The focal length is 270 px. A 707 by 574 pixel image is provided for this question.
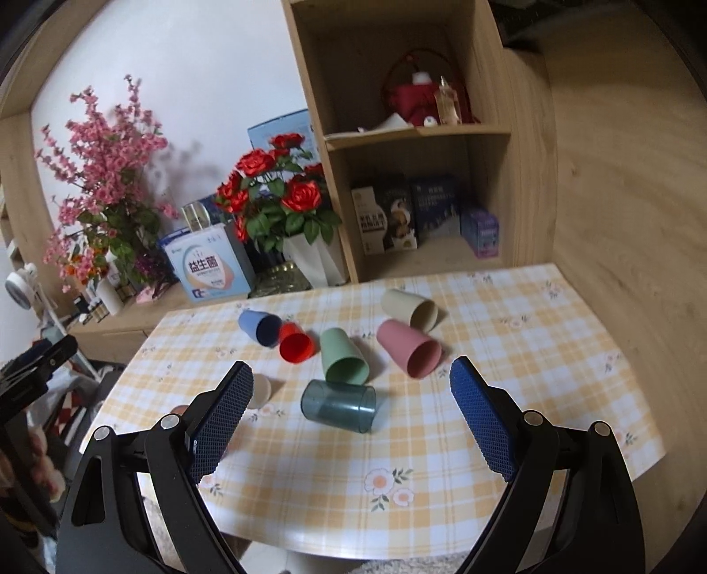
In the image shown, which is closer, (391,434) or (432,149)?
(391,434)

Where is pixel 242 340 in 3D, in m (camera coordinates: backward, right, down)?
(-0.604, -0.250, 0.111)

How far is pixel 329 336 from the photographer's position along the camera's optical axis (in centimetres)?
46.8

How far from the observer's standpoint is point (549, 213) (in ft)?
1.712

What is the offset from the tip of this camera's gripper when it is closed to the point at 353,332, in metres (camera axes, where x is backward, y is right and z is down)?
(-0.425, 0.008, 0.043)

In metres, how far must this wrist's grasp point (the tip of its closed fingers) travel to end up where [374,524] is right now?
0.269

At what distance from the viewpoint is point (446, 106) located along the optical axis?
514 mm

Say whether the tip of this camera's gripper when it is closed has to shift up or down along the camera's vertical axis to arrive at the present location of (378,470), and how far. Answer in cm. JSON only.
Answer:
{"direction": "down", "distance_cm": 19.7}

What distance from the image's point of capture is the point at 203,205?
0.806 m

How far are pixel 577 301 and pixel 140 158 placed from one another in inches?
57.27

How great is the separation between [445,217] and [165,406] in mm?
961

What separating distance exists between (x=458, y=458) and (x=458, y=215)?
76.5cm

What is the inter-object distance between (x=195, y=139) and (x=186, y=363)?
851 millimetres

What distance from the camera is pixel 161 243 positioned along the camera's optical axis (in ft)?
3.264

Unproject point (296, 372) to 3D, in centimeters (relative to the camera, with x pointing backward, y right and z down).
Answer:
(-48.8, -9.7, 14.8)

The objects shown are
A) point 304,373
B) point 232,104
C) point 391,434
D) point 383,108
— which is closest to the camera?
point 391,434

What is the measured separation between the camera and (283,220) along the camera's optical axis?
57.7 centimetres

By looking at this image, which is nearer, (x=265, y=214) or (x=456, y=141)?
(x=265, y=214)

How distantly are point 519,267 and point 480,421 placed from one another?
67.5 centimetres

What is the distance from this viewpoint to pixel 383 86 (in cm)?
62.9

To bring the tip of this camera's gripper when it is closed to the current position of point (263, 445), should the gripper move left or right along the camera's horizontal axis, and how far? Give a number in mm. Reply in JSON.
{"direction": "left", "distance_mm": 135}

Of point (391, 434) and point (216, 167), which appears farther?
point (216, 167)

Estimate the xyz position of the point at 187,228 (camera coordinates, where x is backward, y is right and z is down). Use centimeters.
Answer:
(-101.9, -70.3, -28.5)

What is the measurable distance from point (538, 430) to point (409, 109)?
772mm

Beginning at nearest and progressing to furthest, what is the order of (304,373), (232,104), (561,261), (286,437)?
(286,437), (304,373), (561,261), (232,104)

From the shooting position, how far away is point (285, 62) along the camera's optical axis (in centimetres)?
66.5

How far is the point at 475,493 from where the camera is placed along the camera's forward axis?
0.242 m
